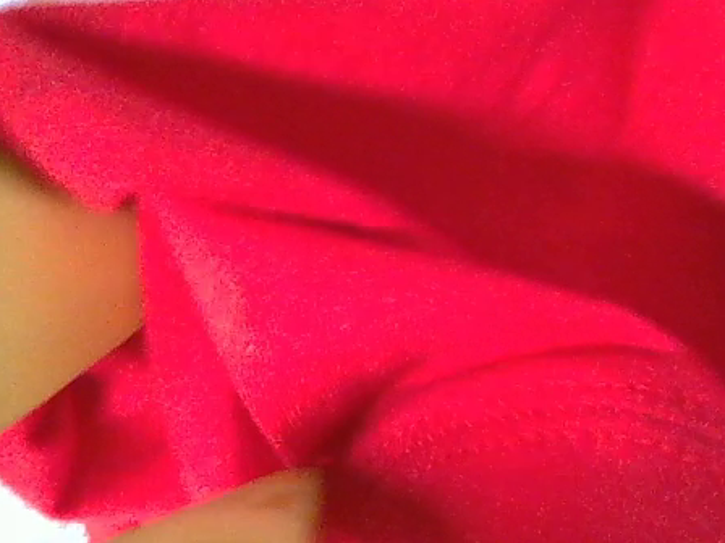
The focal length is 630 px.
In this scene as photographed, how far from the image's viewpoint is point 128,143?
0.077 m

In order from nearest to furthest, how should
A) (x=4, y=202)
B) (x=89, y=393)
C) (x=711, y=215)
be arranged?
(x=4, y=202) → (x=89, y=393) → (x=711, y=215)

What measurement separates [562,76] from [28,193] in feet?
0.390

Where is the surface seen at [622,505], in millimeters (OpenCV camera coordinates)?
(27, 24, 65)

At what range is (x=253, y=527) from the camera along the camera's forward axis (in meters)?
0.073

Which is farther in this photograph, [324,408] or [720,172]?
[720,172]

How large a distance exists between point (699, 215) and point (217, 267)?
0.117 meters

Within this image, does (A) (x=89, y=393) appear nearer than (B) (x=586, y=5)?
Yes

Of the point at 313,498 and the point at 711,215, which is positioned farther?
the point at 711,215

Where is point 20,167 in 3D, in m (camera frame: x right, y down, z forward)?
(-0.040, -0.012, 0.074)

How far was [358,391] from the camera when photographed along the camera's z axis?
0.315 feet

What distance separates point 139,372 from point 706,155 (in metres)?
0.135

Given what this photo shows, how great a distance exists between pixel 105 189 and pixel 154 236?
0.011 meters

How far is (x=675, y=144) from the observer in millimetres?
152

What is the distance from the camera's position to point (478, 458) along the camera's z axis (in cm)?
7.9

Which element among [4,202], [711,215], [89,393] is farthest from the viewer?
[711,215]

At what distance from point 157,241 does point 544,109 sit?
0.320 feet

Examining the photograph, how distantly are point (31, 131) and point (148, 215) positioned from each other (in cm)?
1.7

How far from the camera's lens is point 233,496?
0.081m

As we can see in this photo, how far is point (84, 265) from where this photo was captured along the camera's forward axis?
0.078 m

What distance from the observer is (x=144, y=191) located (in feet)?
0.266

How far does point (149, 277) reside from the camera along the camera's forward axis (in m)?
0.087

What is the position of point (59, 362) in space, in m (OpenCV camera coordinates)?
(-0.037, 0.011, 0.078)
